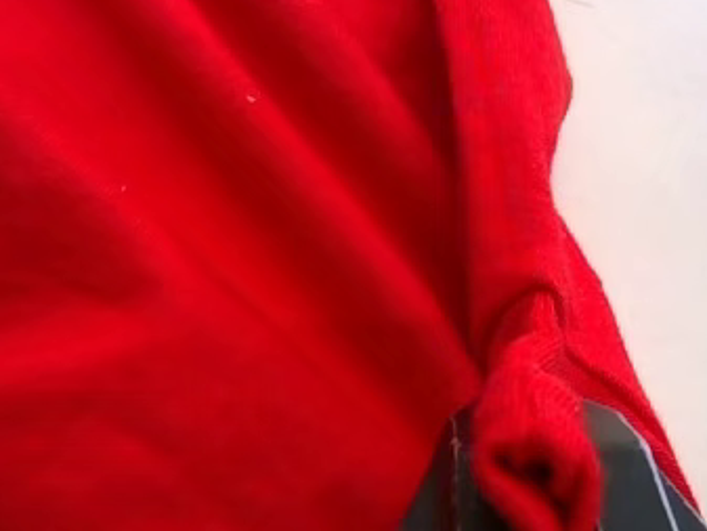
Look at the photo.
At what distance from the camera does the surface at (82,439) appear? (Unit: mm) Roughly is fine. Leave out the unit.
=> 97
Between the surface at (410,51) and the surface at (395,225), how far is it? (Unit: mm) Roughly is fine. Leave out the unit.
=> 33
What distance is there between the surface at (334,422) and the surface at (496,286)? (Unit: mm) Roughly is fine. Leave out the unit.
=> 26
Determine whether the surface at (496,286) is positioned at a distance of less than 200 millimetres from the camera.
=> yes
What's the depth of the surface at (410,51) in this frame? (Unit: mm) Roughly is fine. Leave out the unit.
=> 130
